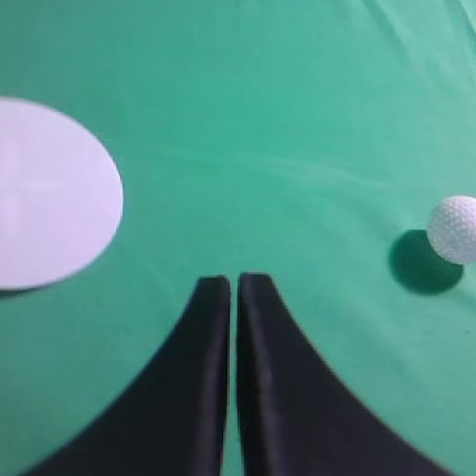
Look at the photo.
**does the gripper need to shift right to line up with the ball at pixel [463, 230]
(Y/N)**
Y.

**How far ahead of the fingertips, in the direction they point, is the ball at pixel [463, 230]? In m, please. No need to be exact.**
Roughly 0.22 meters.

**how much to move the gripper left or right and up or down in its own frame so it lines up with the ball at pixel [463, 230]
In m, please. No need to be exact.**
Right 0.13 meters; down 0.09 meters.

